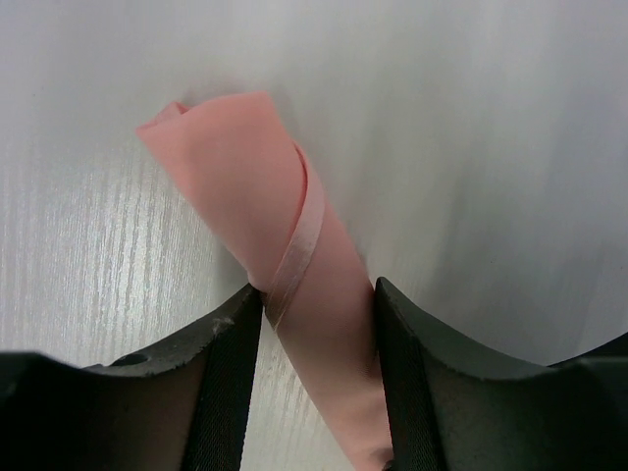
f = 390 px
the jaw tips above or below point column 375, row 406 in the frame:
Above.
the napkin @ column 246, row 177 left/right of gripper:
Left.
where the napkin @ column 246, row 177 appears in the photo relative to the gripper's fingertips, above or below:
Above.
